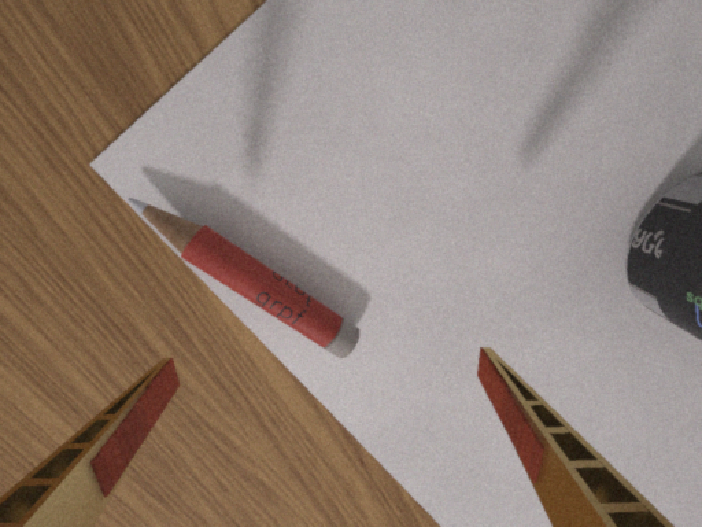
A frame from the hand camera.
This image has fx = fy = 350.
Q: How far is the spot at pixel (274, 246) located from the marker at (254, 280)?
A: roughly 2.0 centimeters
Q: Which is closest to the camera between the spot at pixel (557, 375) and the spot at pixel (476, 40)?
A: the spot at pixel (476, 40)
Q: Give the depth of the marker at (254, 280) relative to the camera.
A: roughly 15.0 centimeters
